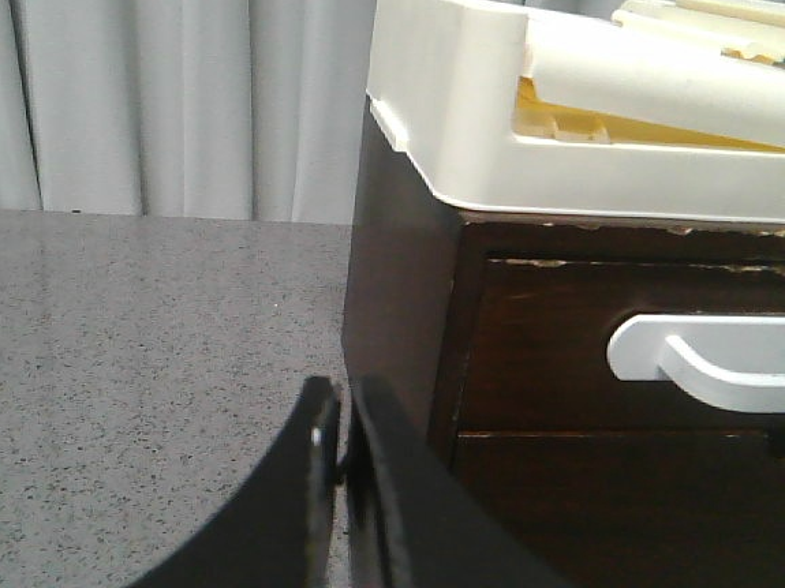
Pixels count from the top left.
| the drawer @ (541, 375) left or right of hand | Right |
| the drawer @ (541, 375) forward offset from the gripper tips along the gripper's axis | 13.6 cm |
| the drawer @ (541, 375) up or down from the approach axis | Down |
